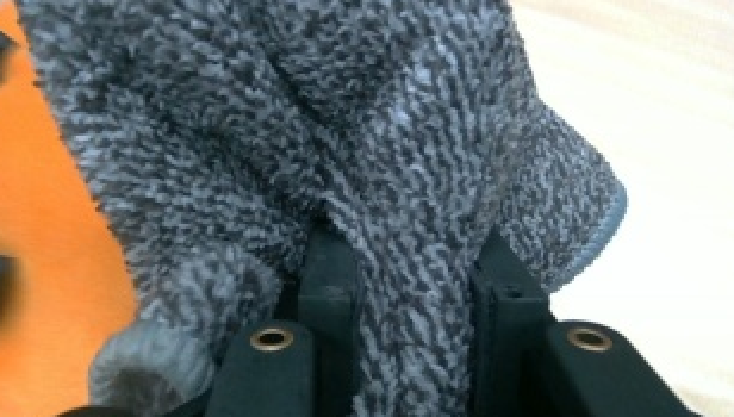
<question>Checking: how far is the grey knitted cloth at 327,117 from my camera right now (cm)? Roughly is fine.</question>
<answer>9 cm</answer>
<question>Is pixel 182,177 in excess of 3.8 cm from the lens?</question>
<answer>yep</answer>
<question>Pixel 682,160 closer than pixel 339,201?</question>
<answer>nope</answer>
